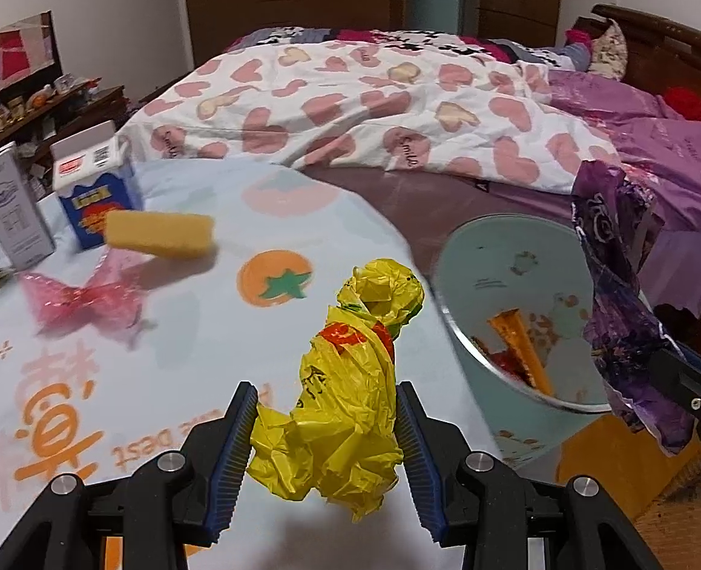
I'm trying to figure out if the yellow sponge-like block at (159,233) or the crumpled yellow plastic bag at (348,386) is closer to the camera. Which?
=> Between the yellow sponge-like block at (159,233) and the crumpled yellow plastic bag at (348,386), the one that comes first in depth is the crumpled yellow plastic bag.
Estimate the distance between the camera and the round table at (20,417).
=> In this image, the depth of the round table at (20,417) is roughly 17.5 cm.
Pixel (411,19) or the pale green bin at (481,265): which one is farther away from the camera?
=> Comparing the pale green bin at (481,265) and pixel (411,19), the more distant object is pixel (411,19).
